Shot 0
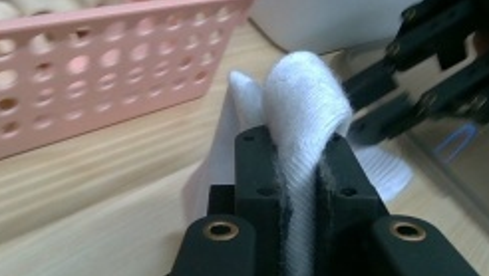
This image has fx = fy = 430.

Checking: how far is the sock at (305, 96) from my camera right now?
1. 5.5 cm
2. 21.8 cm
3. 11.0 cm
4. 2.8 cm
3
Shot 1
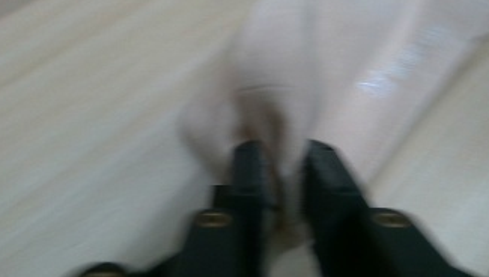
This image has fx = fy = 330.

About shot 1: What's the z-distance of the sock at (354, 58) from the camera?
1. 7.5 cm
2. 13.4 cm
2
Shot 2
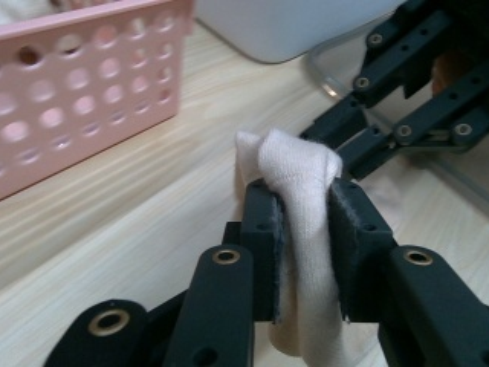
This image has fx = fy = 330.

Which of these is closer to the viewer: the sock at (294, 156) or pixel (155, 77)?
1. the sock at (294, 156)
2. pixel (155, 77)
1
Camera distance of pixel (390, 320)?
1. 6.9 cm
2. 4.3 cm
1
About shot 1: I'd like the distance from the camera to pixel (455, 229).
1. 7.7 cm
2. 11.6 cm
2
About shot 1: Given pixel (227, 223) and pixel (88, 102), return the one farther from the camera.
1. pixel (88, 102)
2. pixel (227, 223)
1
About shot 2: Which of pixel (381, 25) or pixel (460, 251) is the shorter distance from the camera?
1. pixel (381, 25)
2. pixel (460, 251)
1
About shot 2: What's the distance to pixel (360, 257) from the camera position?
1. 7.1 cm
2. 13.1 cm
1
